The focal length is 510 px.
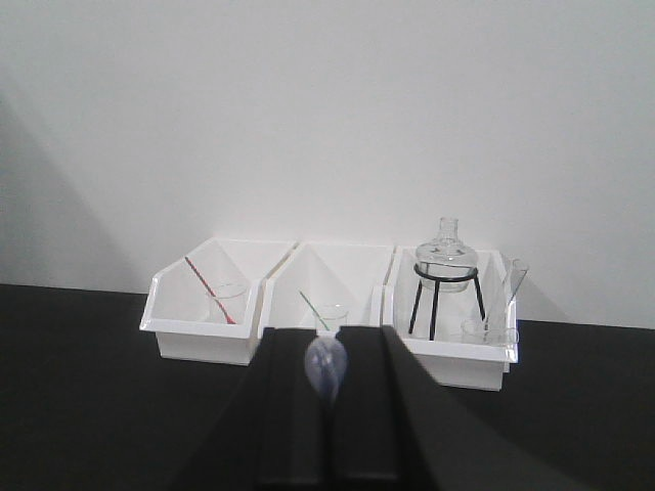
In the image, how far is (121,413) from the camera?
55.8 centimetres

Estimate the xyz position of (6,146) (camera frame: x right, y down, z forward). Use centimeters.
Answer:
(-55.3, -14.6, 87.8)

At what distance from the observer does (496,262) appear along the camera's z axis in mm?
702

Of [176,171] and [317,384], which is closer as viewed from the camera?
[317,384]

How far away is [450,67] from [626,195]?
29.9 cm

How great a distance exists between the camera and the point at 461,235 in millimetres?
759

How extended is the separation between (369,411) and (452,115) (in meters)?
0.681

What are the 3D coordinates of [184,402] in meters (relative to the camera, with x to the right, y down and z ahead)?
(-0.161, 0.196, 0.576)

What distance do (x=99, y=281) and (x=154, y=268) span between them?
0.370ft

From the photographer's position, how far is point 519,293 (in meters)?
0.762

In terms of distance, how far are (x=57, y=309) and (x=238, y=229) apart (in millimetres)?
328

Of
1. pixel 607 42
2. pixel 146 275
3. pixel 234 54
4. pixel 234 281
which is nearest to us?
pixel 607 42

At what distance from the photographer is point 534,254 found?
742mm

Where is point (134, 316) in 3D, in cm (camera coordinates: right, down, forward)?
(-30.5, 13.7, 80.7)

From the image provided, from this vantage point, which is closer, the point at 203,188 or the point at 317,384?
the point at 317,384

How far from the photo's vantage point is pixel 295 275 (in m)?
0.728

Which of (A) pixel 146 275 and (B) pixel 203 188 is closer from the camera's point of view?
(B) pixel 203 188

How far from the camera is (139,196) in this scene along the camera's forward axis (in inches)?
33.62

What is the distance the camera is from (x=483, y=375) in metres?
0.579

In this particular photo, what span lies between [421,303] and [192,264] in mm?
331

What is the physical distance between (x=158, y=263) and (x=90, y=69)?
13.19 inches

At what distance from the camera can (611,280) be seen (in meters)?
0.728

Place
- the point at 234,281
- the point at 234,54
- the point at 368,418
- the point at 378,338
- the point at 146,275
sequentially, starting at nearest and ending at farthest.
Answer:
1. the point at 368,418
2. the point at 378,338
3. the point at 234,54
4. the point at 234,281
5. the point at 146,275
